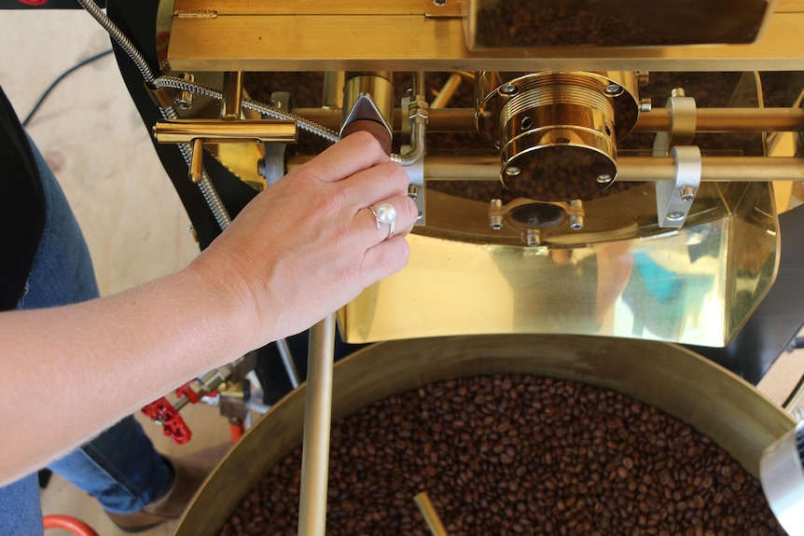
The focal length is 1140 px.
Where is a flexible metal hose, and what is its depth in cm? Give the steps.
Pixel: (247, 104)
Endpoints: (154, 80), (339, 136)
Apparent size = √((339 - 154)² + (136 - 80)²) = 193 px
Actual size ≈ 11.6 cm
Depth = focal length · actual size / apparent size = 1140 · 11.6 / 193 = 68.5 cm
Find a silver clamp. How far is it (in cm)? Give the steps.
Pixel: (679, 187)
Endpoints: (666, 226), (693, 145)
Apparent size = √((693 - 666)² + (226 - 145)²) = 85 px
Actual size ≈ 5.5 cm
Depth = focal length · actual size / apparent size = 1140 · 5.5 / 85 = 73.8 cm
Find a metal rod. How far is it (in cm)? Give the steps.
Pixel: (226, 130)
Endpoints: (155, 130), (295, 130)
Apparent size = 295 - 155 = 140 px
Actual size ≈ 8.3 cm
Depth = focal length · actual size / apparent size = 1140 · 8.3 / 140 = 67.6 cm
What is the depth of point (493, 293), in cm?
88.8
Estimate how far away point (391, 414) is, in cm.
105.2
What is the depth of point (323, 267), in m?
0.64
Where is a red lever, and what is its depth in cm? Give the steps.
Pixel: (169, 420)
Endpoints: (152, 402), (187, 440)
Apparent size = √((187 - 152)² + (440 - 402)²) = 52 px
Actual size ≈ 4.6 cm
Depth = focal length · actual size / apparent size = 1140 · 4.6 / 52 = 100.8 cm
